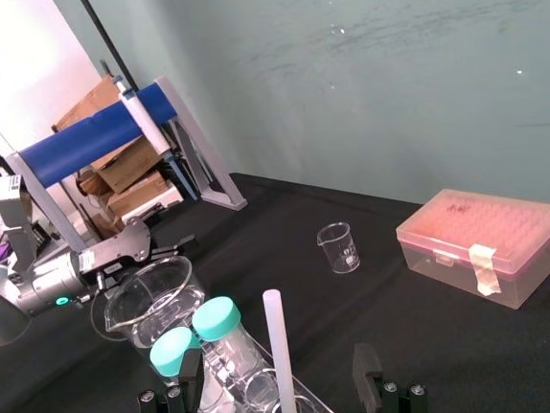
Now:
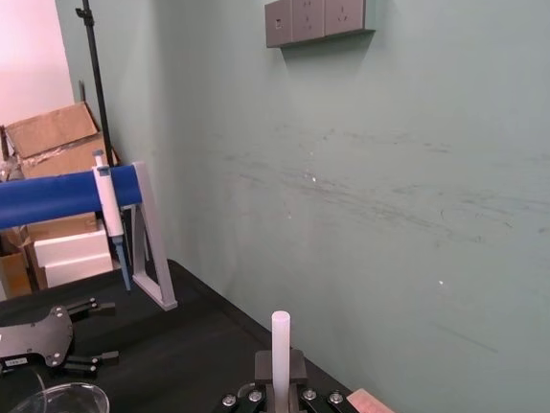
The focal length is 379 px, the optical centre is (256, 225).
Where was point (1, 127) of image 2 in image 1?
[53, 127]
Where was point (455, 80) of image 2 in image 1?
out of view
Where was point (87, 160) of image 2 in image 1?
hidden
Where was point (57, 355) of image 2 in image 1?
[142, 251]
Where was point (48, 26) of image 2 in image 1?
[53, 20]
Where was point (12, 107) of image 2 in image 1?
[58, 111]
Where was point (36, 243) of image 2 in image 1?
[123, 218]
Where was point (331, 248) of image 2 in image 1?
[385, 98]
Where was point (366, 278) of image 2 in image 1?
[432, 111]
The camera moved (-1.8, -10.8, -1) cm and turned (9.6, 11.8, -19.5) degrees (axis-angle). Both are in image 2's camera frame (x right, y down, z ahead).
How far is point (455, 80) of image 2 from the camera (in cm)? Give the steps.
Same point in image 1: out of view, so can't triangulate
Estimated depth ≈ 57.4 cm
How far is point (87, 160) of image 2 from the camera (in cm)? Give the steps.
Same point in image 1: hidden, so can't triangulate
Estimated depth ≈ 173.0 cm
